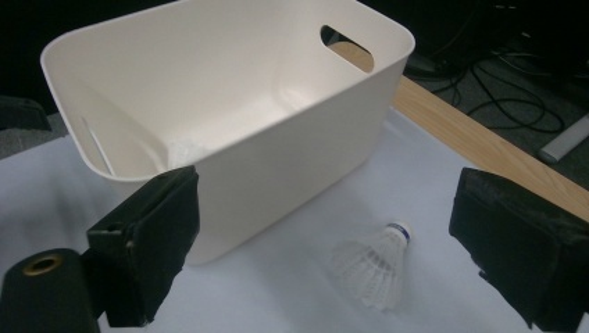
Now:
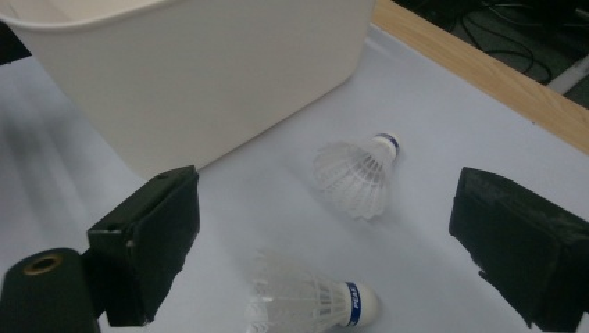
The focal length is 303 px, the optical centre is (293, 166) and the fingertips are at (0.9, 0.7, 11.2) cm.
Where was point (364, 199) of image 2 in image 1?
[377, 287]
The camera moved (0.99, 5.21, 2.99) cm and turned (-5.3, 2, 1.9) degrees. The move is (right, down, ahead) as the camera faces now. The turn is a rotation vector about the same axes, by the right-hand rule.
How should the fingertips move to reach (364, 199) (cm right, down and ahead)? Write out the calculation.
Match in image 1: (377, 287)
Lens distortion: small
Corrected for the turn = (377, 287) rotated by (5.3, -2, -1.9) degrees = (367, 252)
Parallax in y = 252 - 199 = 53 px
Pixels from centre = 252 - 166 = 86 px
Depth = (focal length * move down - pixels from centre * move ahead) / parallax = (303 * 5.21 - 86 * 2.99) / 53 = (1578.63 - 257.14) / 53 = 1321.49 / 53 = 24.9 cm
Right of the camera = (x - centre x) * depth / focal length = (364 - 293) * 24.9 / 303 = 5.8 cm
Down from the camera = (y - centre y) * depth / focal length = (199 - 166) * 24.9 / 303 = 2.7 cm
From the fingertips = (right, down, depth) - fingertips = (5.8, 2.7, 24.9) - (0.9, 0.7, 11.2) = (4.9, 2.0, 13.7) cm
Between the fingers? no
